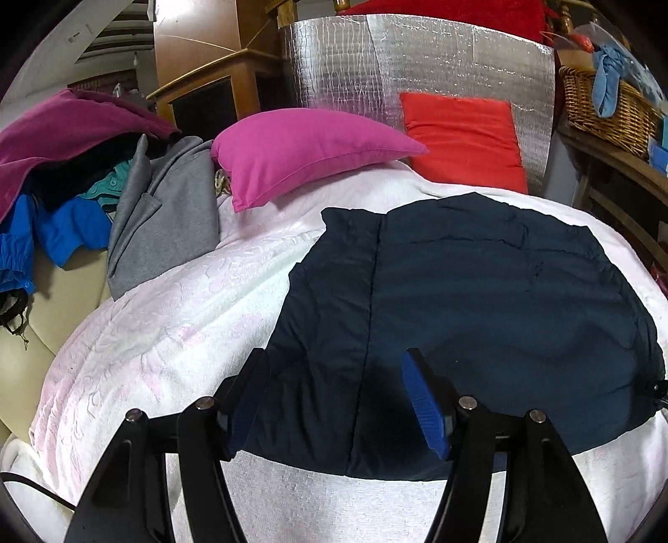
Point <427, 406> from point <216, 260>, distance?
A) 300 mm
B) 424 mm
Answer: B
Point <416, 380> from point <426, 407>, distance?
Answer: 16 mm
Point <449, 293> from point <358, 376>, distance?
A) 99 mm
B) 184 mm
Answer: A
Distance of point <416, 380> from the lens?
A) 47 mm
B) 95 mm
C) 191 mm
D) 386 mm
Answer: B
Checking: how far is point <358, 376> from my camera right now?
A) 310 mm
B) 156 mm
Answer: B
Which object, point <449, 293> or point <216, 260>, has more distance to the camera?
A) point <449, 293>
B) point <216, 260>
Answer: B
Point <427, 406>: more than 200 mm from the lens or not?
A) No
B) Yes
Answer: A
How far from the camera would you say point <296, 399> is?
A) 287 mm
B) 150 mm
C) 78 mm
D) 41 mm
Answer: B
